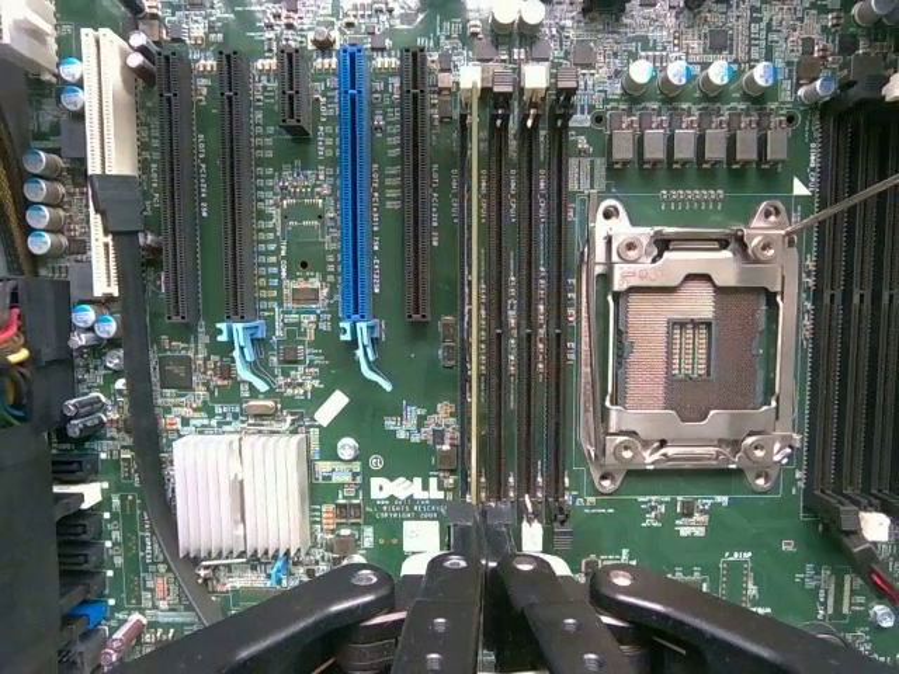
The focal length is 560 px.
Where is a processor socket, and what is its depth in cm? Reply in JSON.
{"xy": [688, 319], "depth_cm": 19.3}
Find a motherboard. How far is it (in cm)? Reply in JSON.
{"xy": [460, 239], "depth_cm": 19.3}
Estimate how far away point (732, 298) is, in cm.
19.2
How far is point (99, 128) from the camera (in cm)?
17.9
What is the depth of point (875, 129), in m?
0.19
